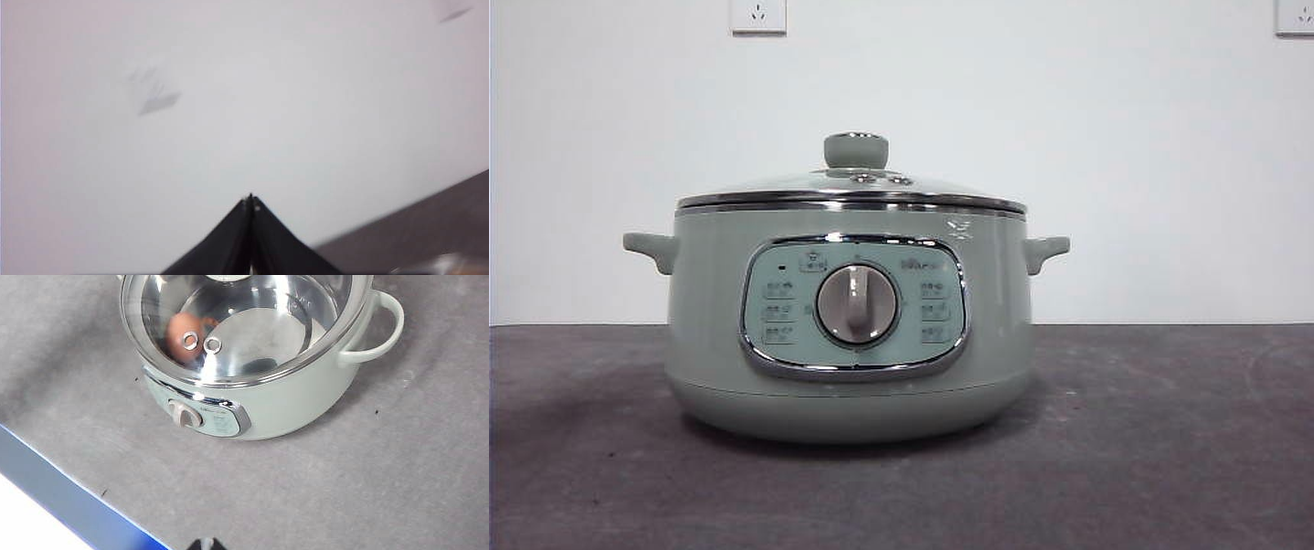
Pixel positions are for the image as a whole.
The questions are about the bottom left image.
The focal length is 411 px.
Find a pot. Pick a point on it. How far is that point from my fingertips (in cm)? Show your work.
Where the fingertips would meet: pixel (206, 549), depth ≈ 13.4 cm
Pot: pixel (272, 397), depth ≈ 37.2 cm
Ahead = object depth - fingertip depth = 37.2 - 13.4 = 23.8 cm
Right of the fingertips ≈ 6.0 cm
Down from the fingertips ≈ -9.1 cm
Straight-line distance = sqrt(ahead^2 + right^2 + down^2) = sqrt(23.8^2 + 6.0^2 + (-9.1)^2) = 26.2 cm
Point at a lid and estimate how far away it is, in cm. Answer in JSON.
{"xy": [250, 308], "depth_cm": 50.0}
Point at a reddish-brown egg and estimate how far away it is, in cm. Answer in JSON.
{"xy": [184, 330], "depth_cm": 47.0}
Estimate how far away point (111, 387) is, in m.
0.552
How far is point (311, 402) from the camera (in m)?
0.402
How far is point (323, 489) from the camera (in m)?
0.444
